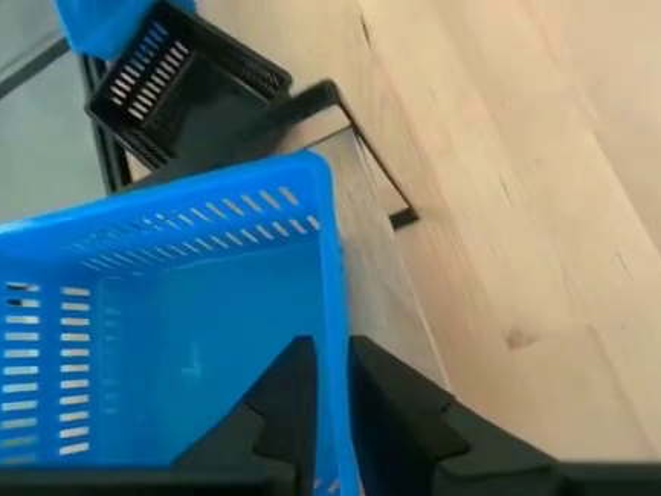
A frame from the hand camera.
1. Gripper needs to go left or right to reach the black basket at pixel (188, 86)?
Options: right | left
left
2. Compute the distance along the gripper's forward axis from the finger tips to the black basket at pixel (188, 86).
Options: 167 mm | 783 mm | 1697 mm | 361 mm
361 mm
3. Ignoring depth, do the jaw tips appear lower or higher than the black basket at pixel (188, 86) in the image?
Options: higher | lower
lower
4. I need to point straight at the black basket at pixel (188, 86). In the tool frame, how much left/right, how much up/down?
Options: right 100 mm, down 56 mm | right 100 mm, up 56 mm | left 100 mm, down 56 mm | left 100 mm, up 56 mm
left 100 mm, up 56 mm
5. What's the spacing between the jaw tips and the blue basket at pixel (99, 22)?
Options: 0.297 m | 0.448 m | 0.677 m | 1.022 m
0.448 m
